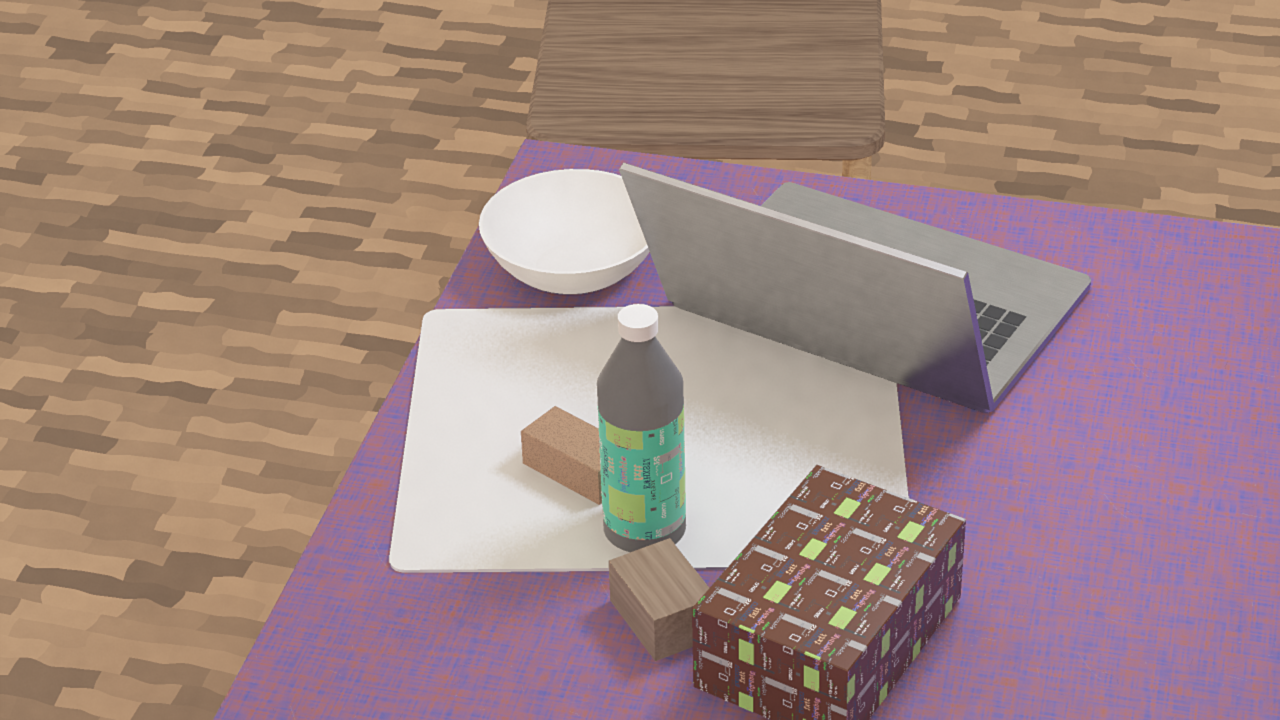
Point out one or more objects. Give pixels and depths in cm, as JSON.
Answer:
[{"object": "box", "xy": [564, 451], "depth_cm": 203.1}, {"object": "laptop", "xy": [856, 284], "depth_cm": 204.0}]

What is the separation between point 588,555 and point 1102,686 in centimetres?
41.3

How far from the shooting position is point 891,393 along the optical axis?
7.013 feet

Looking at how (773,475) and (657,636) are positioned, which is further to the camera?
(773,475)

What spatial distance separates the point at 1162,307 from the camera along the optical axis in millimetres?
2229

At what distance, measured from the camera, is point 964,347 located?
203.6 cm

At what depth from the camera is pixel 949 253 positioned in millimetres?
2277

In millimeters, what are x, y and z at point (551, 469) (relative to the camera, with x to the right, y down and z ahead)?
(-72, 90, 2052)

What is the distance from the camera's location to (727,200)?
80.25 inches

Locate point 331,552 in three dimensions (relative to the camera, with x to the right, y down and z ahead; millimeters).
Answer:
(-246, 153, 2000)

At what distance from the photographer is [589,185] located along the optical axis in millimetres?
2333

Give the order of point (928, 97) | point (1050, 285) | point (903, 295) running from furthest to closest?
point (928, 97)
point (1050, 285)
point (903, 295)

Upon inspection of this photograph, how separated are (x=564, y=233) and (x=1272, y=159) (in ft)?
5.922

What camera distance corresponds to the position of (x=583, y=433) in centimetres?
204.8

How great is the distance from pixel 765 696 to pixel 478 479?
1.171 feet

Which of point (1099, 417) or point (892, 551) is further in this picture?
point (1099, 417)

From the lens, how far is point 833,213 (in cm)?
233.3

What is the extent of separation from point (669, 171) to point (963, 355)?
0.478m
